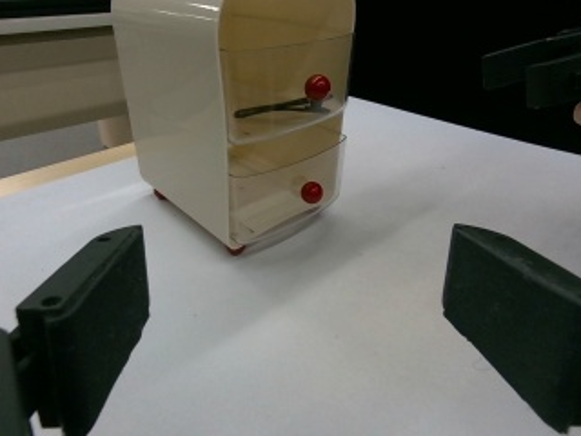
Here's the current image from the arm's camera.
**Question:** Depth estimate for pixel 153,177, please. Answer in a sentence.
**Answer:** Along the camera's viewing axis, pixel 153,177 is 371 millimeters out.

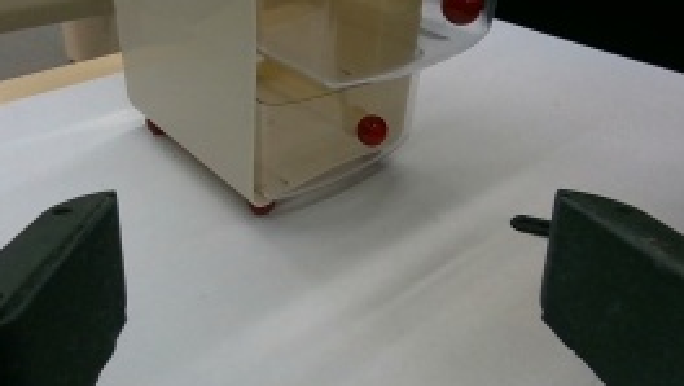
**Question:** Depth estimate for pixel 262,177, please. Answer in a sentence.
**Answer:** Along the camera's viewing axis, pixel 262,177 is 306 millimeters out.

